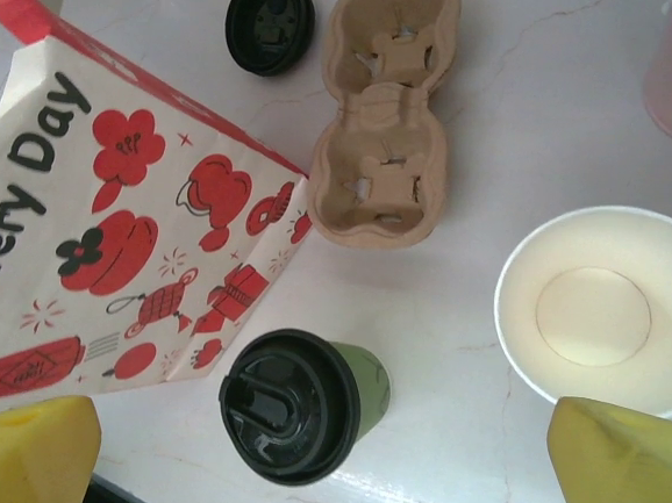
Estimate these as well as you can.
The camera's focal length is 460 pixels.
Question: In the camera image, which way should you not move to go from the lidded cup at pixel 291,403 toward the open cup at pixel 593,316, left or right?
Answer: Left.

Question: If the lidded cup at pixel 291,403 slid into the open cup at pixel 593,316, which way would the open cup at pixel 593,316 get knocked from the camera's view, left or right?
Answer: Right.

